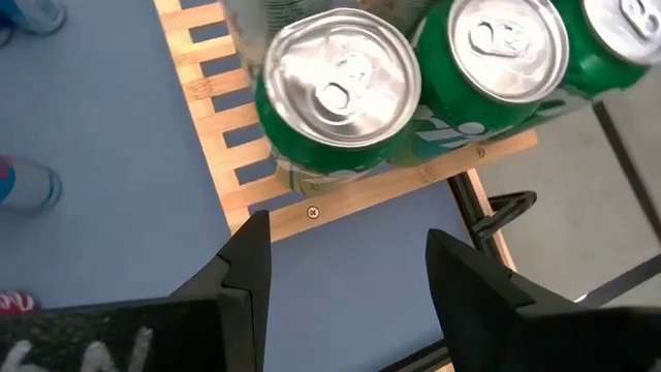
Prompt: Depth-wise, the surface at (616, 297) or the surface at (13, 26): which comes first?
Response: the surface at (13, 26)

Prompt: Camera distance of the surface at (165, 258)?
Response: 36.0 centimetres

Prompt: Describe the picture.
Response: A black two-fingered gripper is open in front of a slatted wooden rack holding green cans with silver tops, above a blue-grey surface.

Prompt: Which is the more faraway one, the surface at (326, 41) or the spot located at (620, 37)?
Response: the spot located at (620, 37)

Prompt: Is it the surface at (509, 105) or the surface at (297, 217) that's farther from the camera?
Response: the surface at (297, 217)

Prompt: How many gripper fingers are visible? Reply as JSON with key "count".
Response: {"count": 2}

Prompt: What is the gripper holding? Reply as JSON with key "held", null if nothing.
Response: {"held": null}

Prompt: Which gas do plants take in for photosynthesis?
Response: Carbon dioxide

